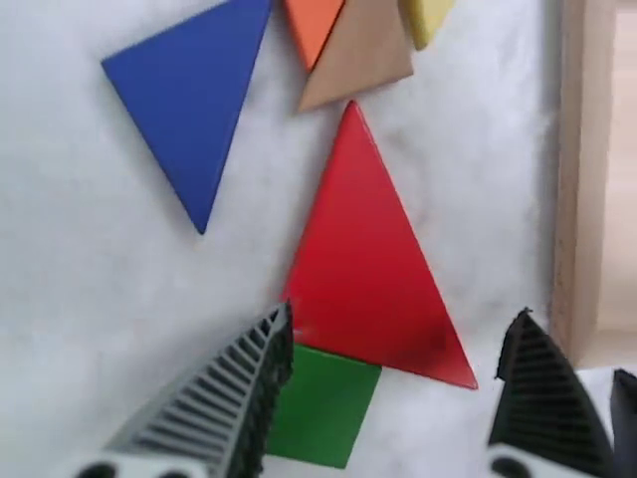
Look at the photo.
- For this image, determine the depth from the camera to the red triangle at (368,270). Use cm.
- 13.3 centimetres.
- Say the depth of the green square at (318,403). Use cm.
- 13.9 centimetres.
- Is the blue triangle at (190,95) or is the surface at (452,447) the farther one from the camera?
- The surface at (452,447).
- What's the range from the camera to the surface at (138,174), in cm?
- 12.2 centimetres.
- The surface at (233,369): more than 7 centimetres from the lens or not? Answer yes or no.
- Yes.
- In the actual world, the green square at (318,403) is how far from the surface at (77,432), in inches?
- 2.8 inches.
